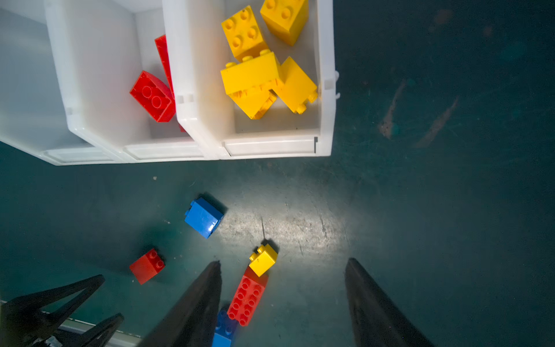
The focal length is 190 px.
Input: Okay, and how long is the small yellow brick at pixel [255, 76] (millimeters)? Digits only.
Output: 49
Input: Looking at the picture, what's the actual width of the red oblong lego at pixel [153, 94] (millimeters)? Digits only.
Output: 36
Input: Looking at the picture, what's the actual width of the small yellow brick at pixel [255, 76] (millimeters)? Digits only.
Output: 34
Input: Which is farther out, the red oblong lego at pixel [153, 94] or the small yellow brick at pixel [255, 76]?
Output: red oblong lego
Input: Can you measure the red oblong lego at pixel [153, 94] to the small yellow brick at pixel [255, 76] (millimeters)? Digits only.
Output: 140
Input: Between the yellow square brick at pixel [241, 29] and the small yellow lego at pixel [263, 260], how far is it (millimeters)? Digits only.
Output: 239
